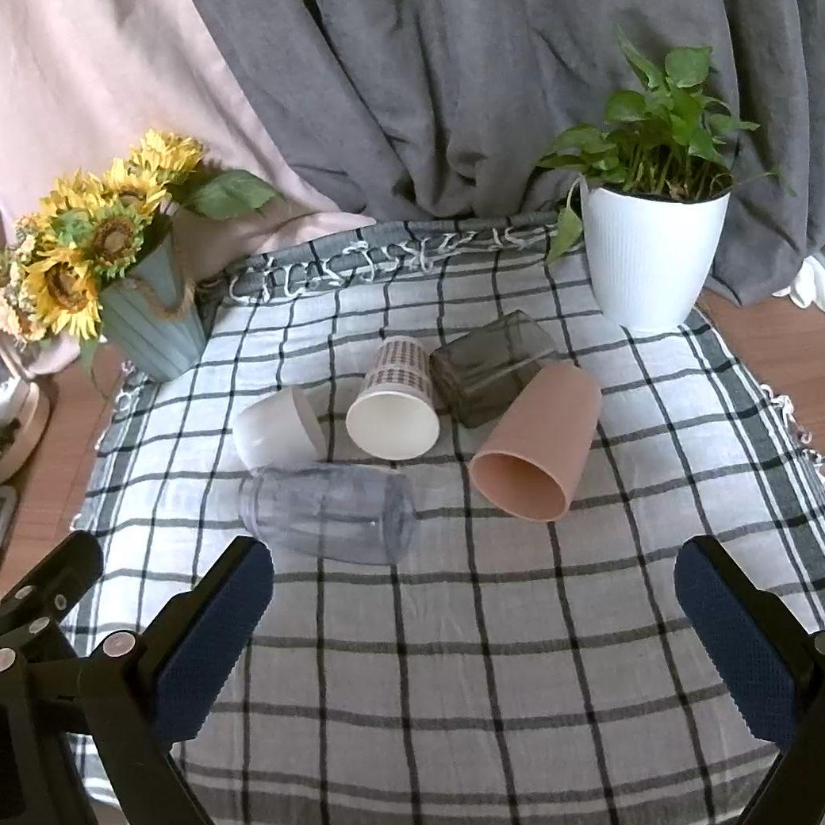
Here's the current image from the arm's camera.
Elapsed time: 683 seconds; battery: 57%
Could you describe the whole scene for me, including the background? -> Several cups and clear containers lie on their sides on a black and white checked cloth spread over a wooden floor. A pot of sunflowers stands at the left and a leafy green plant in a white pot at the right, with pink and grey fabric behind them. Dark gripper fingers with blue pads reach in from the lower corners.
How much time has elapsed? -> 683 seconds
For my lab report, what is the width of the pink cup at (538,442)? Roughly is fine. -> 7 centimeters
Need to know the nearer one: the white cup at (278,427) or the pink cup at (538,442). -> The pink cup
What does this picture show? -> It shows a gripper in front of a group of tipped-over cups and containers on a checked cloth, with sunflowers and a potted plant behind them.
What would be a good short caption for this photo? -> Tipped cups on a checked cloth
